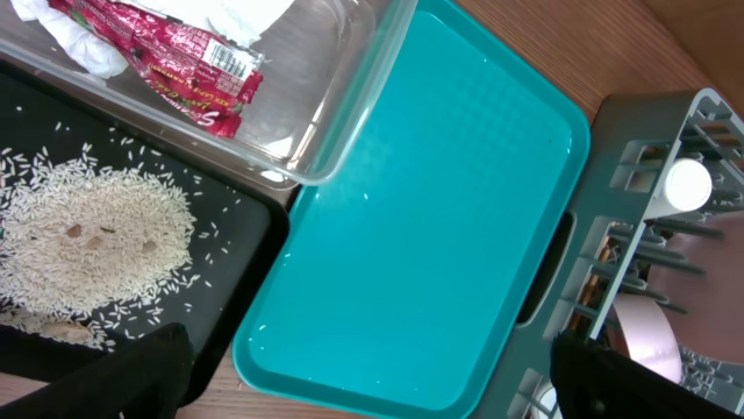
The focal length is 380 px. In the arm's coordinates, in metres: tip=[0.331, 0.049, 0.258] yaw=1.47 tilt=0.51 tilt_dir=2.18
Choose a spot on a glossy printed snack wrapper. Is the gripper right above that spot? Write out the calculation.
Glossy printed snack wrapper: at (174, 58)
Where the gripper would land: (257, 211)
Offset right in the picture ≈ -0.058 m
Offset up in the picture ≈ 0.116 m
Picture right, in the arm's axes = (cos(yaw), sin(yaw)) = (cos(1.47), sin(1.47)) = (0.101, 0.995)
Picture up, in the arm's axes = (-sin(yaw), cos(yaw)) = (-0.995, 0.101)
Move = offset right × picture right + offset up × picture up = -0.058 × (0.101, 0.995) + 0.116 × (-0.995, 0.101) = (-0.121, -0.046) m
Goal = tip + move = (0.331, 0.049) + (-0.121, -0.046) = (0.210, 0.003) m
Length of the move = √((-0.121)² + (-0.046)²) = 0.129 m
Lined up (within 0.02 m)? 0.129 ≥ 0.02, so no
